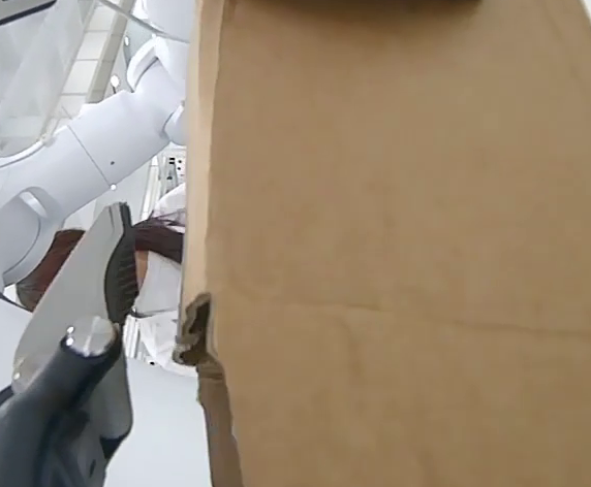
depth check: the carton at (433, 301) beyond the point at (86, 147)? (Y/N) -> N.
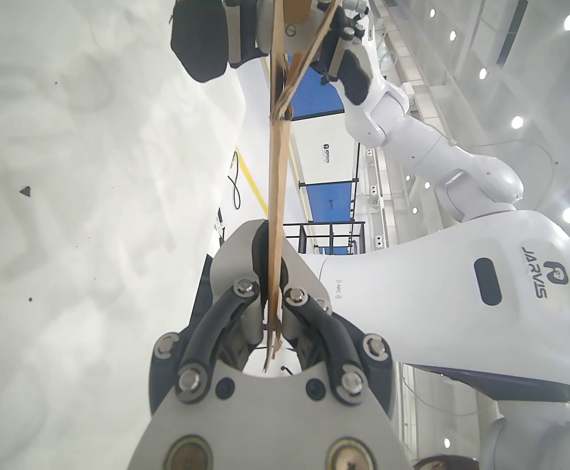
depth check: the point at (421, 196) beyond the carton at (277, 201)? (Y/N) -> Y.
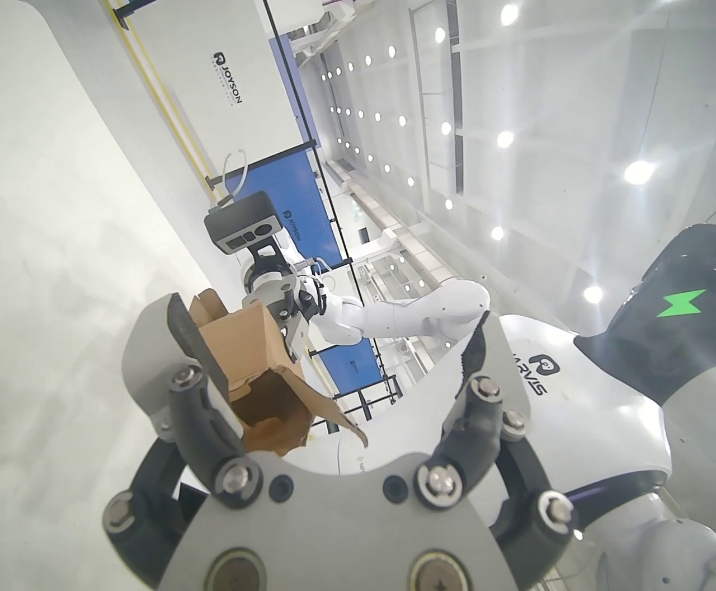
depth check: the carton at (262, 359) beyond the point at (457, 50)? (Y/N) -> N.
